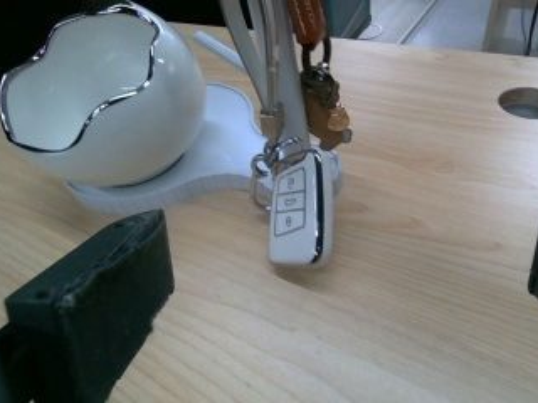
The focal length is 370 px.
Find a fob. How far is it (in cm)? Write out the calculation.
Pixel: (301, 192)
Opposite edges: (270, 207), (332, 210)
Apparent size = √((332 - 270)² + (210 - 207)²) = 62 px
Physical size ≈ 3.9 cm
Distance from the camera = focal length · physical size / apparent size = 370 · 3.9 / 62 = 23.3 cm
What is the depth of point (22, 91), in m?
0.257
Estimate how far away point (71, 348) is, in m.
0.056
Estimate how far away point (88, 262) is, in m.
0.065
